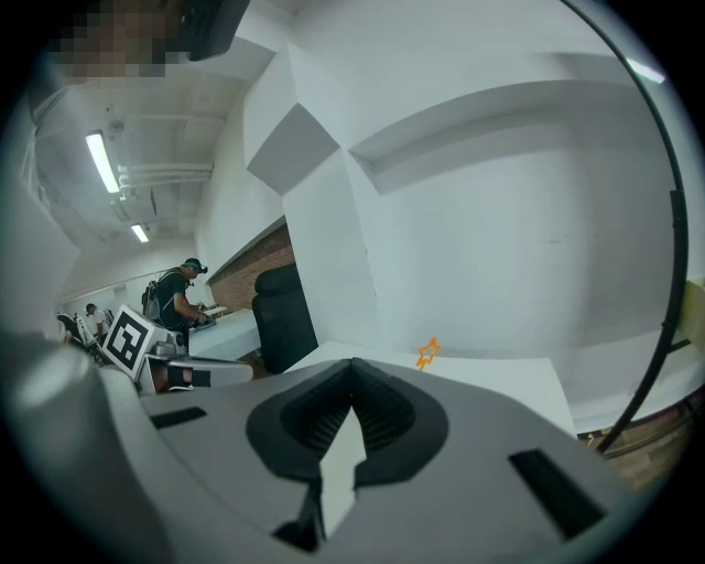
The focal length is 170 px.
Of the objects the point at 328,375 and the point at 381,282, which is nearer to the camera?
the point at 328,375

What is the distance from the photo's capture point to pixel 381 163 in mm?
575

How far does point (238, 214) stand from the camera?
1203 mm

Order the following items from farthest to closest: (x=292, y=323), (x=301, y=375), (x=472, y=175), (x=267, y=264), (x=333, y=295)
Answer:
(x=267, y=264) > (x=292, y=323) > (x=333, y=295) > (x=472, y=175) > (x=301, y=375)

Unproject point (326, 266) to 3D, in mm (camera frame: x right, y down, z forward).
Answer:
(-100, -52, 635)

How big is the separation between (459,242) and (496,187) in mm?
216

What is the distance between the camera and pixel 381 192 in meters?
0.611

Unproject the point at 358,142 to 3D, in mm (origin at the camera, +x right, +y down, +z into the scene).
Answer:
(20, -447, 452)

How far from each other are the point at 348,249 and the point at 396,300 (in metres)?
0.273

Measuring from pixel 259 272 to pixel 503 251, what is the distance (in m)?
1.742

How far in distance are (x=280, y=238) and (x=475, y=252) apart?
1147 millimetres

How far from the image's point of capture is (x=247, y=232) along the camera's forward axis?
3.799 ft

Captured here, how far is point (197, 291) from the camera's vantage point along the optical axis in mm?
3435

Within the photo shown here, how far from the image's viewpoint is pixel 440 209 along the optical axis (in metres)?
0.506

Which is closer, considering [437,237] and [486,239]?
[486,239]

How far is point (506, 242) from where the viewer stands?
0.405 meters

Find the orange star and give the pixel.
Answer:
[429,354]

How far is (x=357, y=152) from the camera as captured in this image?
50.6cm
